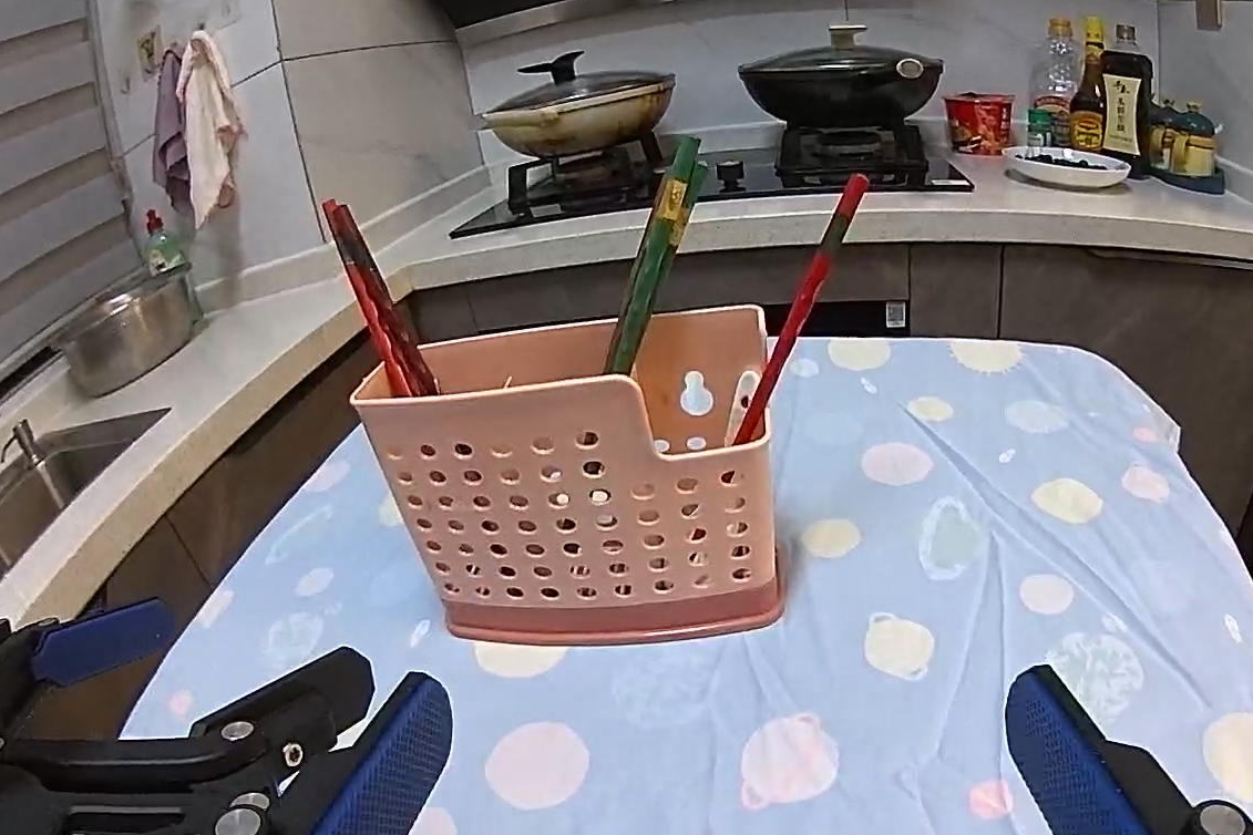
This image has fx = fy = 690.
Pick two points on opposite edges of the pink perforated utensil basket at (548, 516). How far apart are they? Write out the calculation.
True span ≈ 15.8 cm
Edge pixels: (554, 326), (585, 643)
Span in pixels = √((585 - 554)² + (643 - 326)²) = 319 px
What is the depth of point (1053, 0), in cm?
97.1
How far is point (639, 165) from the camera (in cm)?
107.9
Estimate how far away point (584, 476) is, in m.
0.283
